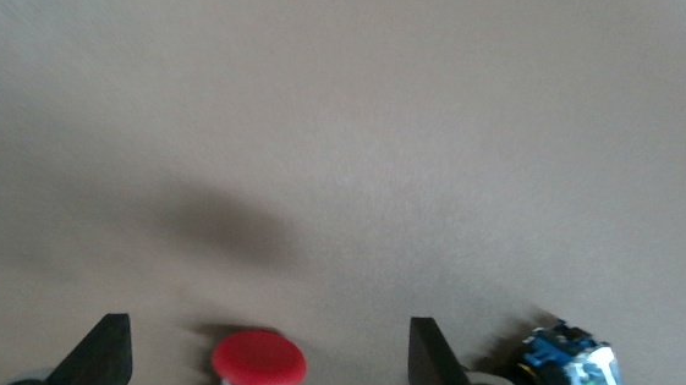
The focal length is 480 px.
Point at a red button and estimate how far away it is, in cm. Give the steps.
Location: (263, 363)
Edges: (212, 363), (305, 363)
Span in the image = 305 - 212 = 93 px
Real span ≈ 3.8 cm
Depth = focal length × real span / span in the image = 480 × 3.8 / 93 = 19.6 cm
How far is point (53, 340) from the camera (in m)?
0.19
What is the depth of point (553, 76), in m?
0.22
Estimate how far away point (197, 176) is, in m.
0.20
